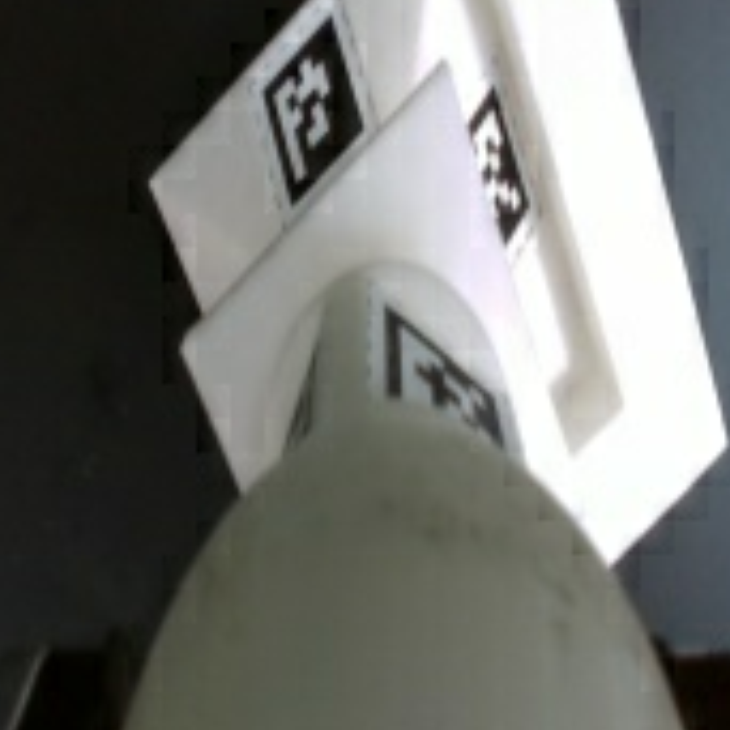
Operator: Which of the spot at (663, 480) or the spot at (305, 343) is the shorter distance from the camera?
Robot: The spot at (305, 343)
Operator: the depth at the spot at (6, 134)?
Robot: 7 inches
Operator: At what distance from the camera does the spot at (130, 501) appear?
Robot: 8 inches
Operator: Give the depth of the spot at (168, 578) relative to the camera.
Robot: 8 inches
